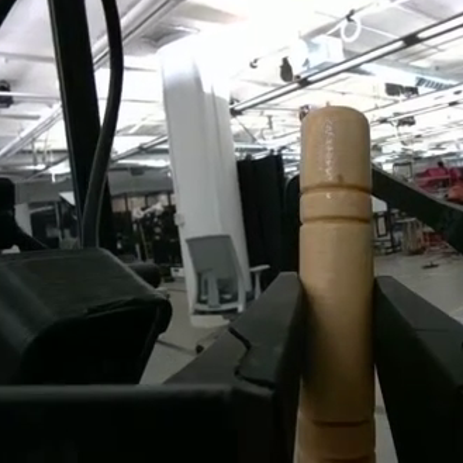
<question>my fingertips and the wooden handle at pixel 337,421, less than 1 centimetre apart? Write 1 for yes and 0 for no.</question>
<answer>0</answer>
